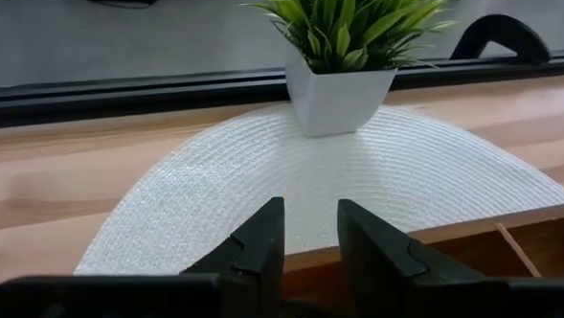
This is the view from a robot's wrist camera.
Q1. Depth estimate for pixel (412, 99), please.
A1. approximately 0.316 meters

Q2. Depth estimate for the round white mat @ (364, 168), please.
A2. approximately 0.247 meters

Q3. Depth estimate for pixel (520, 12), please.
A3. approximately 2.857 meters

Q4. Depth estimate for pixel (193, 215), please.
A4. approximately 0.207 meters

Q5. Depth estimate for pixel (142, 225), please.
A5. approximately 0.199 meters

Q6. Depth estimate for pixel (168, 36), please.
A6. approximately 2.091 meters

